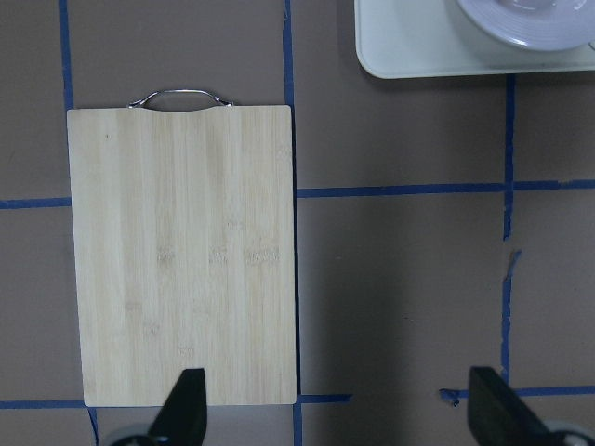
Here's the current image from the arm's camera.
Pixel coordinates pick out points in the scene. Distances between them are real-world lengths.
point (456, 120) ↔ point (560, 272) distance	20.3 cm.
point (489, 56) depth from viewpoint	45.7 cm.
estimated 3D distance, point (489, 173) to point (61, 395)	54.5 cm.
